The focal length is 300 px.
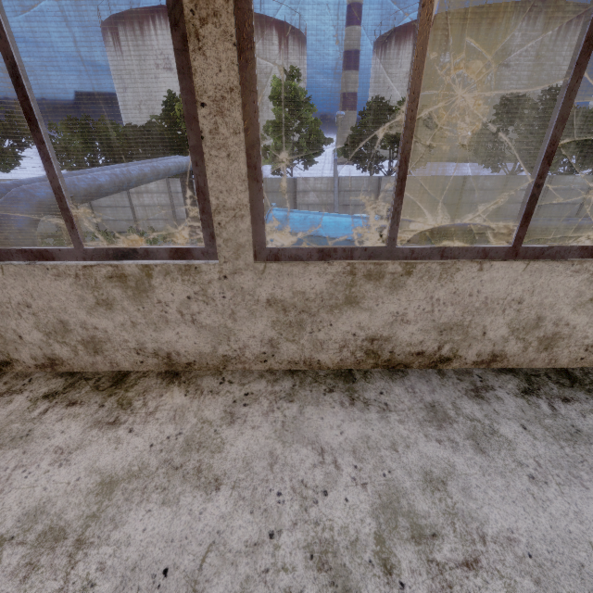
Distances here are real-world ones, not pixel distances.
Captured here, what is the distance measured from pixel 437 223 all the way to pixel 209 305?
1997cm

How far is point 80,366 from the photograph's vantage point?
2.06 metres

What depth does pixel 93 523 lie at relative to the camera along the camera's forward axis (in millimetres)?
1259

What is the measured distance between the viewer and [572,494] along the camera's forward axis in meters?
1.35

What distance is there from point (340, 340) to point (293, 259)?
64 cm

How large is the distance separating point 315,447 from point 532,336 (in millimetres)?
1599

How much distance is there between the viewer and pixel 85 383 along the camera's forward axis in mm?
1980

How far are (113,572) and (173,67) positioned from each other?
89.1 metres

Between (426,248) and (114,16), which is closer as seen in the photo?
(426,248)

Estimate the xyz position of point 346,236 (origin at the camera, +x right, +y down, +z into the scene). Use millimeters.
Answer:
(2328, -2756, 13672)

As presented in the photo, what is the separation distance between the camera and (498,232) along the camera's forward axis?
2139 centimetres

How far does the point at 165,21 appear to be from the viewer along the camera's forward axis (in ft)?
209

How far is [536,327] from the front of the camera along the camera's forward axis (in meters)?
1.92

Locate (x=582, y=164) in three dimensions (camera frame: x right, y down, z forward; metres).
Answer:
(22.85, -10.56, 23.70)

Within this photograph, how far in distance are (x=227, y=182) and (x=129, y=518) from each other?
5.22ft

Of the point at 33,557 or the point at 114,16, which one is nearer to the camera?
the point at 33,557

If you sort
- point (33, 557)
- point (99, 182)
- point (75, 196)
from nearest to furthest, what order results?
point (33, 557) → point (75, 196) → point (99, 182)

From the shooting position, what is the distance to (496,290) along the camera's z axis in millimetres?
1793

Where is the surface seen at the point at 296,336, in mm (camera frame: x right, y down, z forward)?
(-3, 265, 1949)

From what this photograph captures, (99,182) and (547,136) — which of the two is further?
(99,182)

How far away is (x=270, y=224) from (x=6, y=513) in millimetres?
14653

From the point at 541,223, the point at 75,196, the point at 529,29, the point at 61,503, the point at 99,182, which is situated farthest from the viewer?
the point at 529,29

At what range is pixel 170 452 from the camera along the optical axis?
60.6 inches
